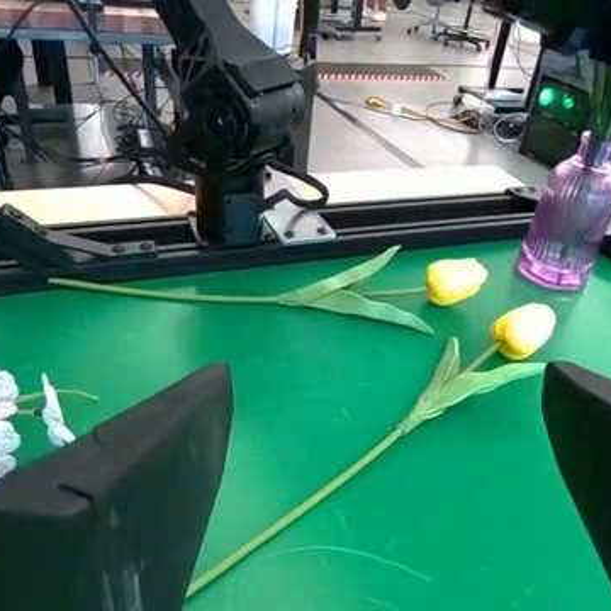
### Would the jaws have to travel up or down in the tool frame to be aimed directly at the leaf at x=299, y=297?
Down

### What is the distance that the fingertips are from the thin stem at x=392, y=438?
Approx. 224 mm

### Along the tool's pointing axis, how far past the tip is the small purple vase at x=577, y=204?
Approx. 367 mm

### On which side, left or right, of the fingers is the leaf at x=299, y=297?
Left

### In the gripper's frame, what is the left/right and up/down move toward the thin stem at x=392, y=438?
Right 27 mm, down 133 mm

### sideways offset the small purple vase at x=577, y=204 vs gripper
Right 200 mm

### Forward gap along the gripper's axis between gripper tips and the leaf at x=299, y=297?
Approx. 311 mm

